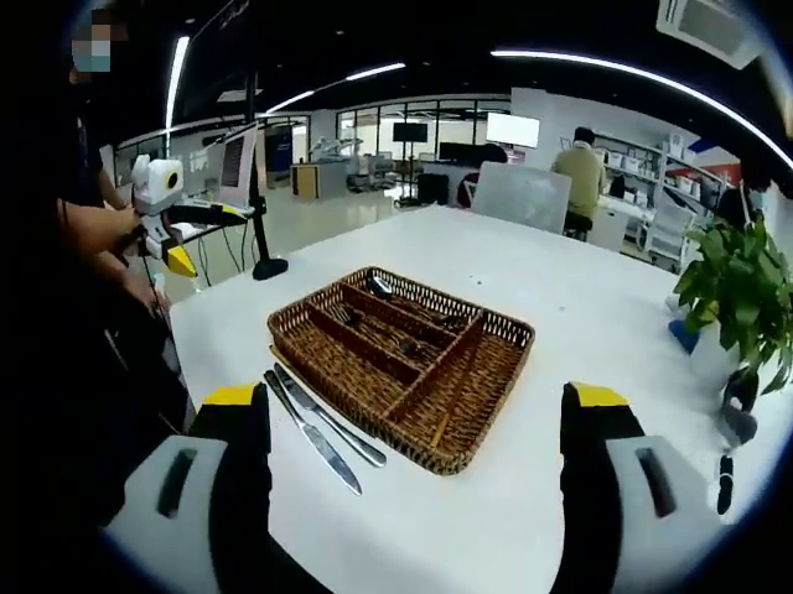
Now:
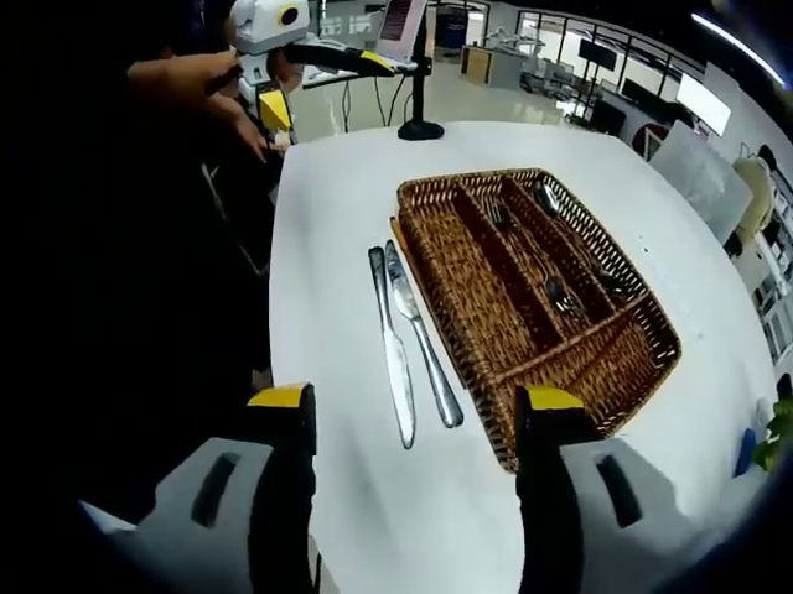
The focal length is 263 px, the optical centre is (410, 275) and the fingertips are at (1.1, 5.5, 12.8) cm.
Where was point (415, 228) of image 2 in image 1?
[288, 344]
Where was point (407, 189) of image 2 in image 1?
[273, 320]
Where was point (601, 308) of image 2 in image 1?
[447, 340]
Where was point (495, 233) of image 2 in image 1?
[348, 330]
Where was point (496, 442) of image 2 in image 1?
[417, 458]
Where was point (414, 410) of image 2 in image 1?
[348, 467]
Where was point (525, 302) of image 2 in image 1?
[388, 364]
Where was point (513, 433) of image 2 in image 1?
[433, 444]
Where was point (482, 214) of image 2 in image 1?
[334, 320]
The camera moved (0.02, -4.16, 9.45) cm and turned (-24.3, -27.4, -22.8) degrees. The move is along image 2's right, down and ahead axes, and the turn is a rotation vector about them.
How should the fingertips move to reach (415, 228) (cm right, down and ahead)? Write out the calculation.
Same point in image 1: (288, 344)
Lens distortion: too large to triangulate
Depth ≈ 27.3 cm
Right of the camera = (x − centre x) × depth ÷ focal length = (415 − 410) × 27.3 ÷ 263 = 0.5 cm
Down from the camera = (y − centre y) × depth ÷ focal length = (228 − 275) × 27.3 ÷ 263 = -4.9 cm
From the fingertips = (right, down, depth) − fingertips = (0.5, -4.9, 27.3) − (1.1, 5.5, 12.8) = (-0.6, -10.4, 14.5) cm
Is that point where the fingertips would close? no
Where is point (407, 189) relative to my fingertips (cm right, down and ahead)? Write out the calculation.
Same point in image 1: (273, 320)
Lens distortion: too large to triangulate
Depth ≈ 32.0 cm
Right of the camera ≈ -0.4 cm
Down from the camera ≈ -10.8 cm
From the fingertips = (right, down, depth) − fingertips = (-0.4, -10.8, 32.0) − (1.1, 5.5, 12.8) = (-1.5, -16.3, 19.2) cm
Is that point where the fingertips would close? no
